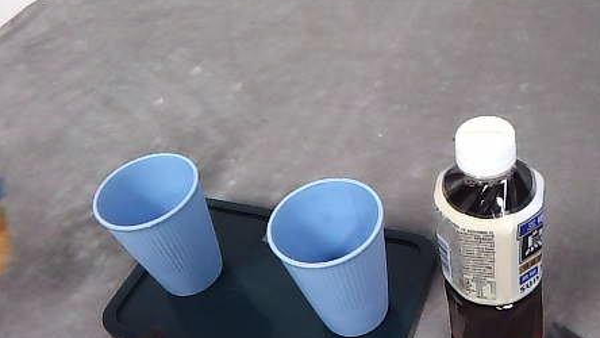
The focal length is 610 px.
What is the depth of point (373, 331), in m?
0.47
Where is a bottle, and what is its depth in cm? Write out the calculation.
Location: (489, 194)
Opposite edges: (437, 248), (540, 249)
Size in the image = √((540 − 437)² + (249 − 248)²) = 103 px
Actual size ≈ 5.8 cm
Depth = focal length × actual size ÷ size in the image = 610 × 5.8 ÷ 103 = 34.3 cm
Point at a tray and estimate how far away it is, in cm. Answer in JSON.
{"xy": [250, 326], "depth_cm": 49.4}
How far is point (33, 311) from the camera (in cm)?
54.8
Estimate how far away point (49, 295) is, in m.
0.56
